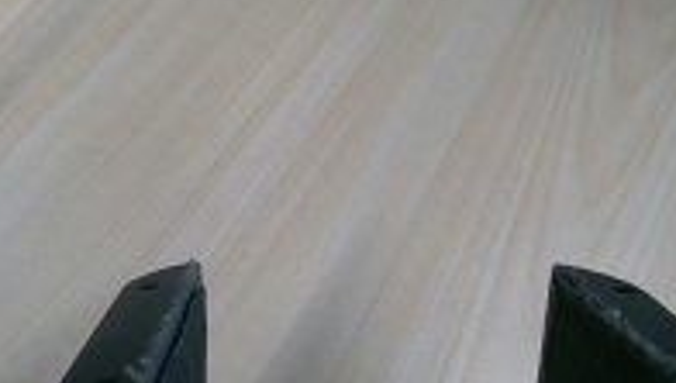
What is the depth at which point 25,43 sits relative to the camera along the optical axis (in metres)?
0.174

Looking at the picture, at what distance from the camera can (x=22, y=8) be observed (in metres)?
0.178

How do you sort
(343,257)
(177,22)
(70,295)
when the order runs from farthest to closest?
(177,22)
(343,257)
(70,295)

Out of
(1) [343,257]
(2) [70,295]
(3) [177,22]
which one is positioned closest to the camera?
(2) [70,295]

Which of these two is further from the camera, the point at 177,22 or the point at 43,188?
the point at 177,22

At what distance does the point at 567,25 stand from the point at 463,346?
0.112 meters

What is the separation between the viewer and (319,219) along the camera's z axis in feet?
0.560

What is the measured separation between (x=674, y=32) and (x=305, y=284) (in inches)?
6.03

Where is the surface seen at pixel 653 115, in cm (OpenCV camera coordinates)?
(9.0, -2.1, 22.0)

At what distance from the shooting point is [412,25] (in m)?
0.211

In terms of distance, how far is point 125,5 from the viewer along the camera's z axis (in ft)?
0.614

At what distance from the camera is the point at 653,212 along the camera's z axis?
0.200m

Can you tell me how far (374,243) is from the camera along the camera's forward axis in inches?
6.76

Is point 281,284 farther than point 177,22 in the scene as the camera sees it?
No

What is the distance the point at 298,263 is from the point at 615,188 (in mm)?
92

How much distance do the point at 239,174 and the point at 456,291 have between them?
5.6cm

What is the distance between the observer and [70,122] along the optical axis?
16.6cm

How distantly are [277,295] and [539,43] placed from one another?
114 millimetres

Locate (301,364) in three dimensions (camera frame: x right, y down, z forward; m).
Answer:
(-0.008, 0.036, 0.152)

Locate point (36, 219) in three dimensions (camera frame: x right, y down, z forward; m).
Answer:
(-0.062, 0.006, 0.152)

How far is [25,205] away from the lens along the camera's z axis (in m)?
0.153
